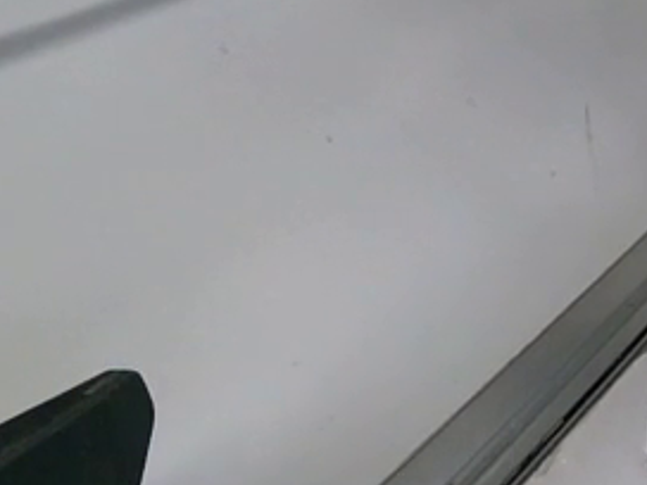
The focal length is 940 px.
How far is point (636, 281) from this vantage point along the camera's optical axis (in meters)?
0.512

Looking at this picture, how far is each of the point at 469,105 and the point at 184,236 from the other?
0.630 feet

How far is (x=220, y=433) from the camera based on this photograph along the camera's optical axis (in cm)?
35.9

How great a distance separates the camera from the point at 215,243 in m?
0.394

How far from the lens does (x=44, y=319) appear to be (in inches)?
13.66

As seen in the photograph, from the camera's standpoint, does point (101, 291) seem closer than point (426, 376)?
Yes

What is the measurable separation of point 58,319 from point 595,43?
391 mm

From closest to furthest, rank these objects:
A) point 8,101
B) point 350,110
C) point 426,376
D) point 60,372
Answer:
point 60,372
point 8,101
point 426,376
point 350,110

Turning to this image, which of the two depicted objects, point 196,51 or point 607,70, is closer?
point 196,51

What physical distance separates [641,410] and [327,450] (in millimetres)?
178

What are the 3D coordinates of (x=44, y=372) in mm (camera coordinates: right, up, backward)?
(-97, -46, -339)

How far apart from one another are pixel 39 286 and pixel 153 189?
0.065m

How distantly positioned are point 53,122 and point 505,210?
0.226 meters

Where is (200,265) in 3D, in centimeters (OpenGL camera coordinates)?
(-4.9, -1.0, -38.6)

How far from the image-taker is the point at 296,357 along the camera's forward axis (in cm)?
38.9

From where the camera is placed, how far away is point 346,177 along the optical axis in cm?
44.2

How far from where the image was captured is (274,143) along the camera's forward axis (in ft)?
1.413

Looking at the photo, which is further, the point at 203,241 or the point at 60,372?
the point at 203,241

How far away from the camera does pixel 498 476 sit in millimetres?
410

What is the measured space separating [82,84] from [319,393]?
0.159 metres

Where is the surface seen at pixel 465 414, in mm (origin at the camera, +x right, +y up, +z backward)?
(64, -78, -417)

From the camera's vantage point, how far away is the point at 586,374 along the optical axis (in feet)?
1.520

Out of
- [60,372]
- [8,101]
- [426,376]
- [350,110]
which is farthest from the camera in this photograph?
[350,110]
